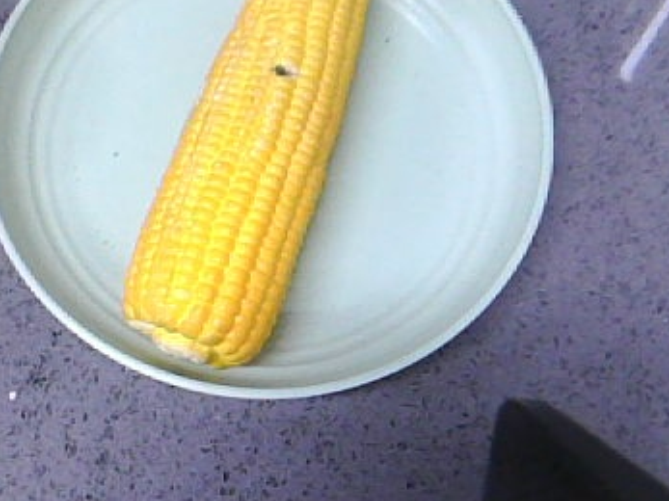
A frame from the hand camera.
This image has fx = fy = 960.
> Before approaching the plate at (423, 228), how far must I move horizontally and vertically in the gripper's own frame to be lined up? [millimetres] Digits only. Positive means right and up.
[80, -49]
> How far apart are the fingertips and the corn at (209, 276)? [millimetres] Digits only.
171
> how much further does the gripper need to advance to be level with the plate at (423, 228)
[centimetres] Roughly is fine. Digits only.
21
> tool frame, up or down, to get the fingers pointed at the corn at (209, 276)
down
